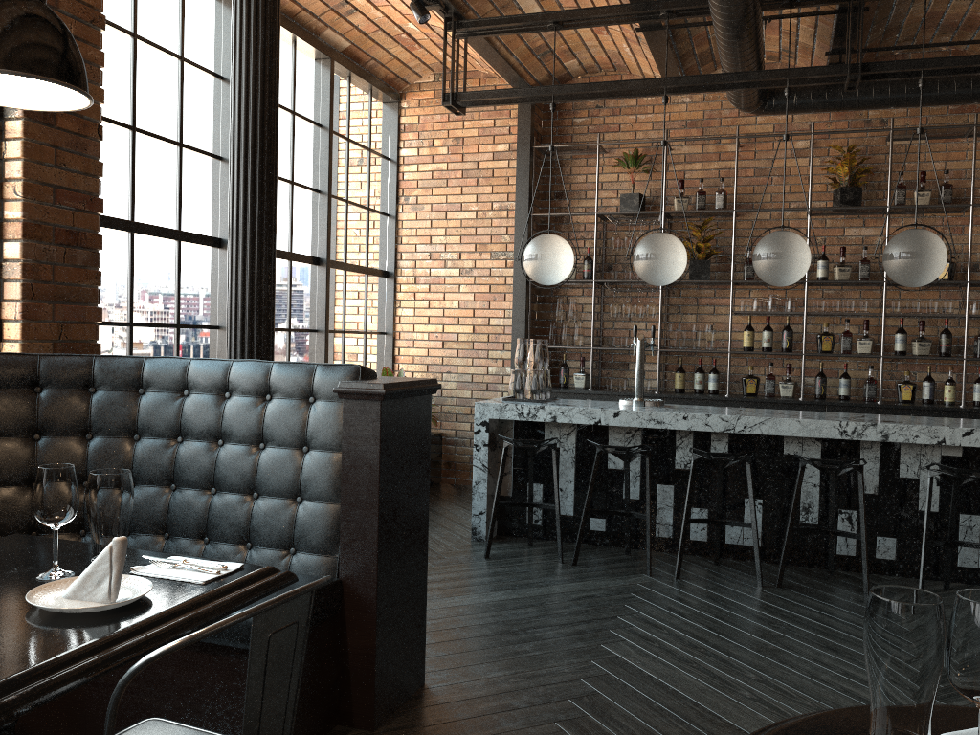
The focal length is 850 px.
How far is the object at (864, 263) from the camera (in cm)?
667.1
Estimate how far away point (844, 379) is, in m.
6.699
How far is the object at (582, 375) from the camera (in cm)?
739.9
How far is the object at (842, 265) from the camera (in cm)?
671.0
